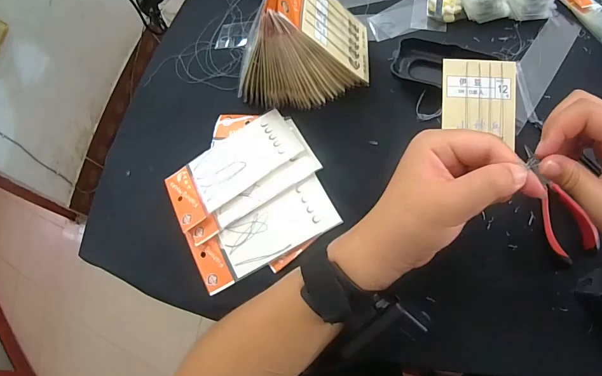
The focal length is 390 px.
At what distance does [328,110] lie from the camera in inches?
15.23

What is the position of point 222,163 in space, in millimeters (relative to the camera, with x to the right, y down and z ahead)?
(-78, -23, 381)

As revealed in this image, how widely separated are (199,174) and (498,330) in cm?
31.2

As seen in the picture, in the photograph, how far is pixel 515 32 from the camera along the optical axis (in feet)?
1.182

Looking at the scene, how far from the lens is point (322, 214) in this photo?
1.151 feet

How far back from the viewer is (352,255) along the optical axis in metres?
0.248

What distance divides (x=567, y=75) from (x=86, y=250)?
1.892 feet

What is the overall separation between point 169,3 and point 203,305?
660 mm

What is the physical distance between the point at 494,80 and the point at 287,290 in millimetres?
255

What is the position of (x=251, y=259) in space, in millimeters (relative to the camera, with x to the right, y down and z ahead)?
(-46, 64, 349)

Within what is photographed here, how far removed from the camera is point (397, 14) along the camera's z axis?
1.323ft

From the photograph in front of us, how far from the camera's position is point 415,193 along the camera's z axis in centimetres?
22.6

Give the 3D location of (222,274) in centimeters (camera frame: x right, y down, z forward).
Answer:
(-7.4, 7.9, 35.1)

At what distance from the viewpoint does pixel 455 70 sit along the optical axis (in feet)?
1.075

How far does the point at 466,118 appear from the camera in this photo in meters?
0.328

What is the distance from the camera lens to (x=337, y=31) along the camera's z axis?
338 mm
